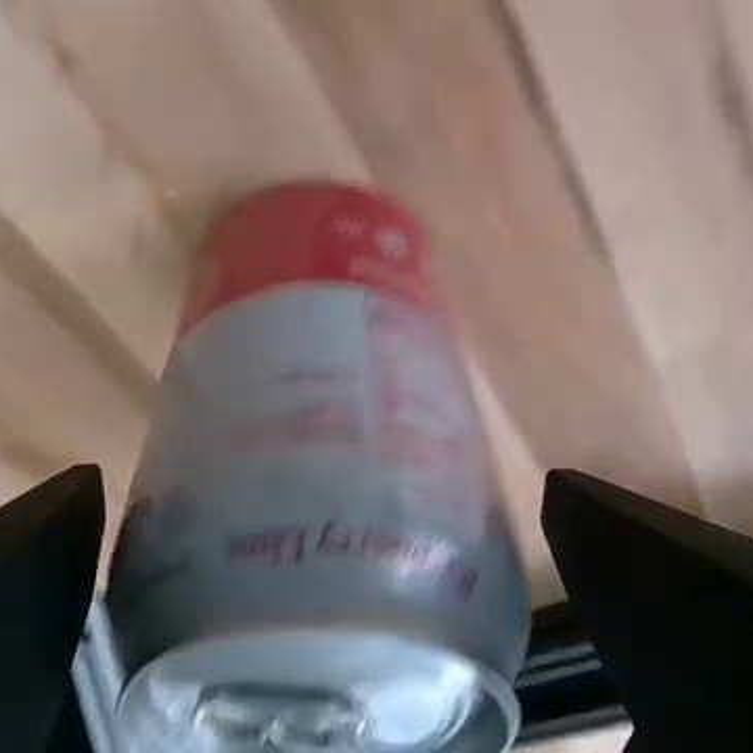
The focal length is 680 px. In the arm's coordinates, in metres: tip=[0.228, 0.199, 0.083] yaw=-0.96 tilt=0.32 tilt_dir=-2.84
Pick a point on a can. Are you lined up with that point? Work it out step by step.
Can: at (316, 597)
Going straight down, the gripper lands at: (342, 490)
Gap right in the picture ≈ -0.003 m
Gap up in the picture ≈ 0.015 m, after correcting for the viewing angle (in raw pixels, the point is below the landing spot)
Picture right, in the arm's axes = (cos(yaw), sin(yaw)) = (cos(-0.96), sin(-0.96)) = (0.574, -0.819)
Picture up, in the arm's axes = (-sin(yaw), cos(yaw)) = (0.819, 0.574)
Move = gap right * picture right + gap up * picture up = -0.003 * (0.574, -0.819) + 0.015 * (0.819, 0.574) = (0.011, 0.011) m
Target = tip + move = (0.228, 0.199) + (0.011, 0.011) = (0.239, 0.210) m
Length of the move = sqrt(0.011^2 + 0.011^2) = 0.016 m
Lined up (within 0.02 m)? 0.016 < 0.02, so yes
